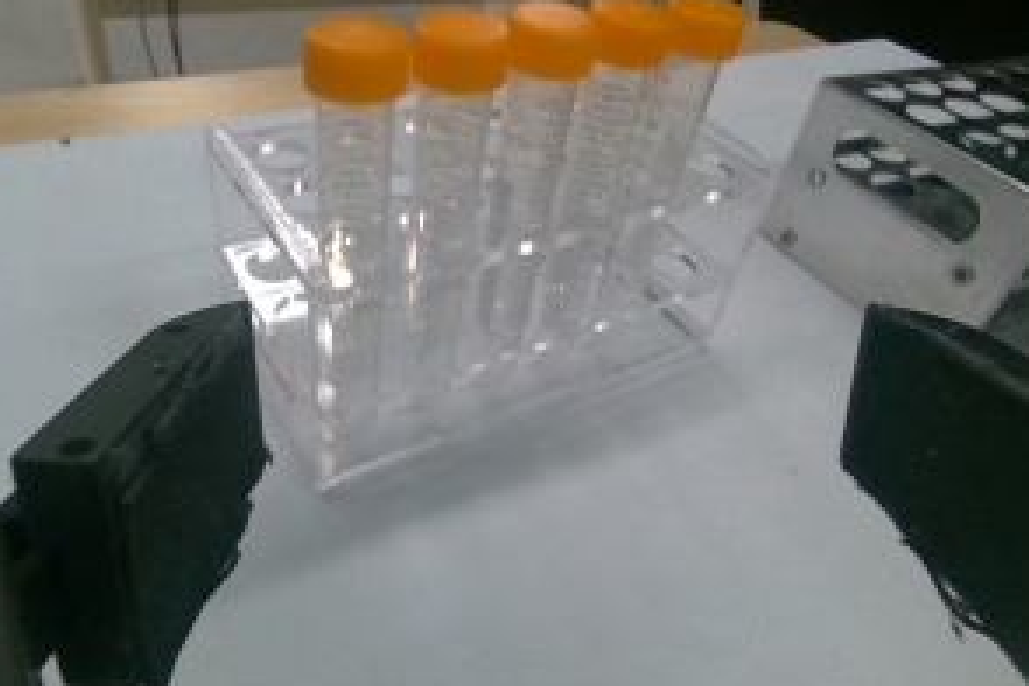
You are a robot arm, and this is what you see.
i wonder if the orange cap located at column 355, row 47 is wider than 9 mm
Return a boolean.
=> True
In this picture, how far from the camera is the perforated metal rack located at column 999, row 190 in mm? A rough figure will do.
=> Roughly 253 mm from the viewpoint.
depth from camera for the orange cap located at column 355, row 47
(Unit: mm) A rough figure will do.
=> Somewhere near 142 mm.
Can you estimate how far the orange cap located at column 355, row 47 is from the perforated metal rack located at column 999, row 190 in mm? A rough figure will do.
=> My estimate is 227 mm.
